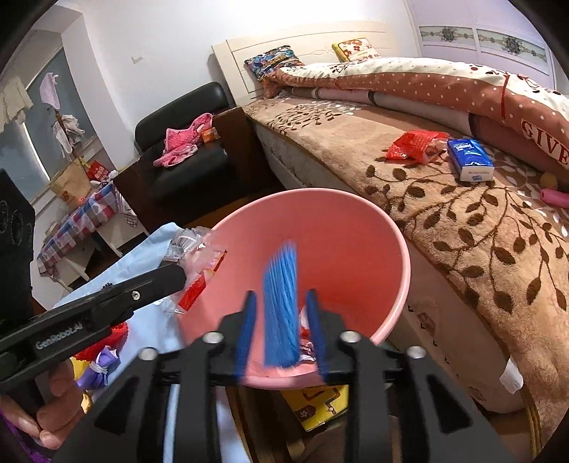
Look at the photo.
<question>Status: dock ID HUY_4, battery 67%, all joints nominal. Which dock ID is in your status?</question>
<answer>HUY_4</answer>
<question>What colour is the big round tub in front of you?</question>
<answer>Pink</answer>
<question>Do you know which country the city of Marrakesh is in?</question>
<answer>Marrakesh is in Morocco.</answer>
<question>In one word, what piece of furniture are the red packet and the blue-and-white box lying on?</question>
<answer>Bed</answer>
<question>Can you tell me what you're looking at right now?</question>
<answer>I see a cluttered room with a large plastic tub in the middle, a shiny crinkled packet near its rim and black gripper fingers in the foreground.</answer>
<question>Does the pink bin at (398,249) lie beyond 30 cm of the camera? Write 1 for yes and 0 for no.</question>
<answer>0</answer>
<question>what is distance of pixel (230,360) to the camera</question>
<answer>About 7.0 cm.</answer>
